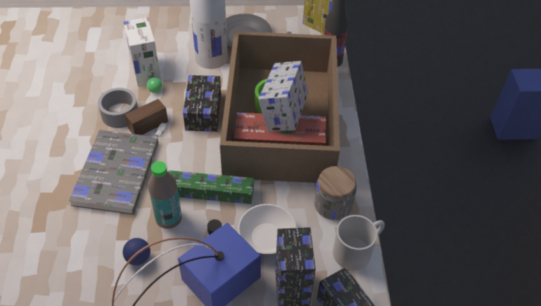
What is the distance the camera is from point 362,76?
2922 mm

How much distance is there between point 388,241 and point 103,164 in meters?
1.290

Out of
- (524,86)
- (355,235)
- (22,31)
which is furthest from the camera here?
(524,86)

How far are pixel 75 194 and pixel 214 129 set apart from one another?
1.177ft

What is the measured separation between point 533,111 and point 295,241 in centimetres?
178.9

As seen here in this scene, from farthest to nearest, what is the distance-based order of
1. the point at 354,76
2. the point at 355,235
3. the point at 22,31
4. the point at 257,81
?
the point at 354,76 > the point at 22,31 > the point at 257,81 > the point at 355,235

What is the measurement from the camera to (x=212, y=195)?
1.373m

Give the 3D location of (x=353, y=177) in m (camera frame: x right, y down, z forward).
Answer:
(0.177, 0.052, 1.321)

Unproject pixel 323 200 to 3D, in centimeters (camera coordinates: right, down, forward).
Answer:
(11.2, 10.1, 131.8)

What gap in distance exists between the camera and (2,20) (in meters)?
1.768

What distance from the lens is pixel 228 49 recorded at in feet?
5.614

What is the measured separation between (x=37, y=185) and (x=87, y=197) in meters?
0.136

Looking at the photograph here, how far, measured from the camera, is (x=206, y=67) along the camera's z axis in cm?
165.6

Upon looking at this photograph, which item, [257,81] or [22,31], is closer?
[257,81]

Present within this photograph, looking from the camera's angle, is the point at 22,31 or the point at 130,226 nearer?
the point at 130,226

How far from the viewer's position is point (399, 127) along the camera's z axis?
107.28 inches

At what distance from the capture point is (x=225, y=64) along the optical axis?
167.2 centimetres

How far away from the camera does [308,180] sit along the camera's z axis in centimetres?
142.0

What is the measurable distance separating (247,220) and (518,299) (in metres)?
1.342

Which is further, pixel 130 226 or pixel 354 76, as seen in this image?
pixel 354 76

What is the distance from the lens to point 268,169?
4.583ft

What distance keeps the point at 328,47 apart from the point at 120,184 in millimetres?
629

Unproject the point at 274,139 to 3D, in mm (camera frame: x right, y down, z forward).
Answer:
(9, -31, 1409)
